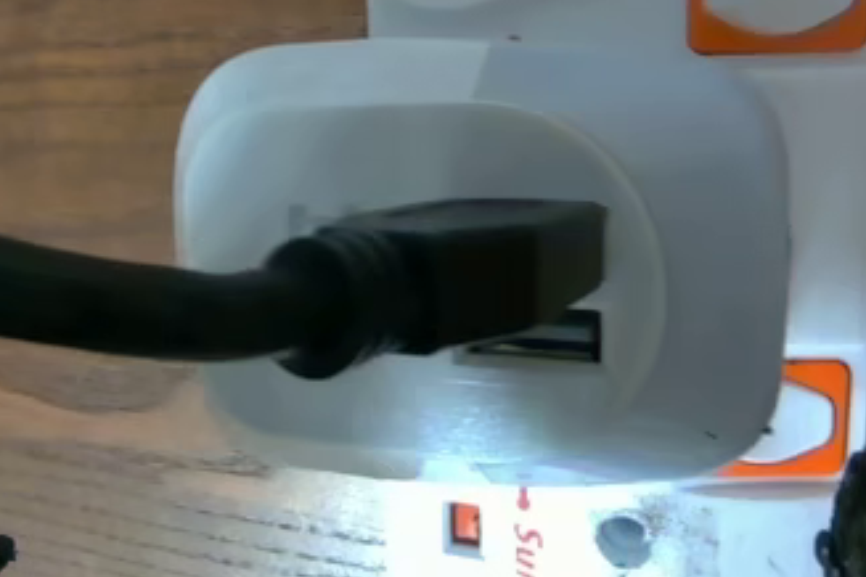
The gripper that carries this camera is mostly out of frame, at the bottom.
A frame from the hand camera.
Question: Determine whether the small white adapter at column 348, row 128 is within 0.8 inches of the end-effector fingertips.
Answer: No.

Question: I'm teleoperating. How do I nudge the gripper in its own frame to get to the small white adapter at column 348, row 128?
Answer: Left by 0.1 inches; up by 1.8 inches; forward by 0.5 inches.

